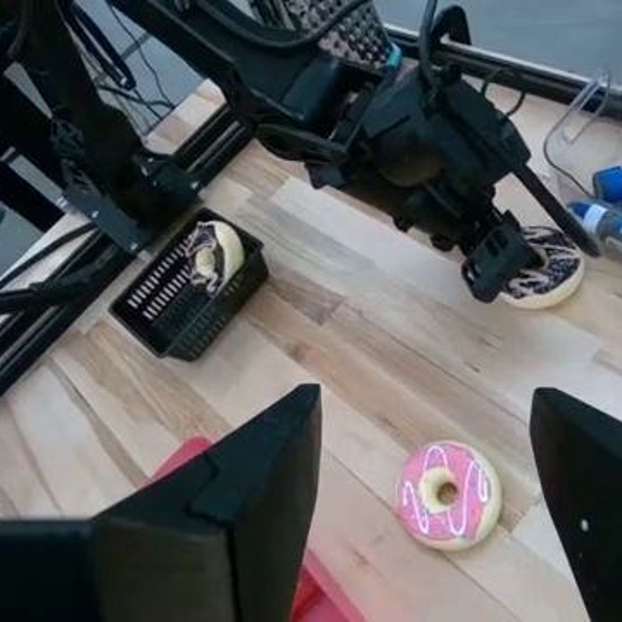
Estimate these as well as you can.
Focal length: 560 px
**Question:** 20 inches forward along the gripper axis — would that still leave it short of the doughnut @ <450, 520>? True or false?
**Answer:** False

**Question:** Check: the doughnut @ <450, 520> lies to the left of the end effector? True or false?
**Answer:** False

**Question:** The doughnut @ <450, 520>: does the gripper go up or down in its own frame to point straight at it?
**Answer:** Down

